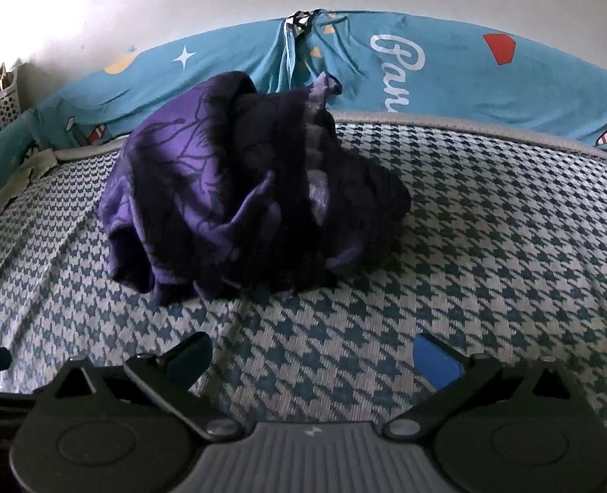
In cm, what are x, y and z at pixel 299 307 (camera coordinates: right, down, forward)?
(-0.3, 4.5, 22.5)

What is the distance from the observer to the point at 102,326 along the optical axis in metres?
0.229

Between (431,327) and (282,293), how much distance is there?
113mm

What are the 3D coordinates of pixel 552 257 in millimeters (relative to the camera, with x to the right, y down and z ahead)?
(233, 6, 221)

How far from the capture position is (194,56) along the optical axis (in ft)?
1.472

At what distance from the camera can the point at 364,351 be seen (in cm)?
19.3

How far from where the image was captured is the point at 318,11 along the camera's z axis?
0.407 meters

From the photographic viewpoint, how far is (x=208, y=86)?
0.198 meters

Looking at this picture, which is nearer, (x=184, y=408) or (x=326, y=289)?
(x=184, y=408)

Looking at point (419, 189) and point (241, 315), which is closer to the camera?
point (241, 315)

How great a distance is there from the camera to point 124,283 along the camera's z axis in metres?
0.229

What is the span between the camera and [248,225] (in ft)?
0.585

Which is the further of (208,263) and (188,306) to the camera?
(188,306)

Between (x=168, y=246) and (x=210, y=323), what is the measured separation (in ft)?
0.255

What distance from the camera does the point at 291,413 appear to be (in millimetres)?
167

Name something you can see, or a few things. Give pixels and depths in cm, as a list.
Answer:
- garment (247,190): 18.5 cm

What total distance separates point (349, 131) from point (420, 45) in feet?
0.615

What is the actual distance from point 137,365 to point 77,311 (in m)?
0.243
